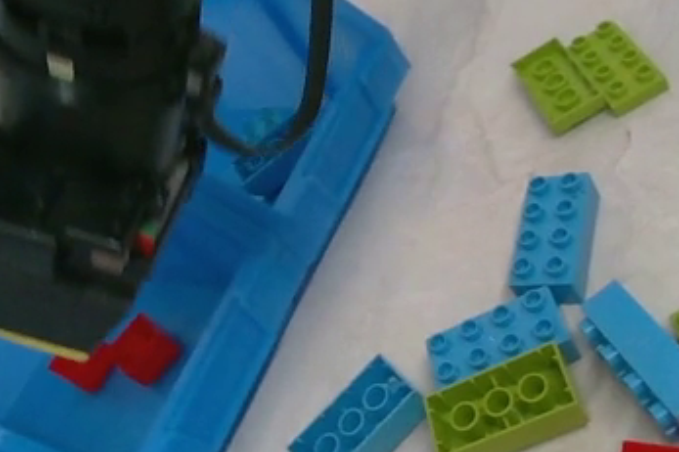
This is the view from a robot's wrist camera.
the green brick @ (x=515, y=406) width (real) ... 0.037 metres
length (the green brick @ (x=515, y=406)) ... 0.063 metres
further back: the blue brick @ (x=654, y=366) or the blue lego @ (x=376, y=411) ... the blue lego
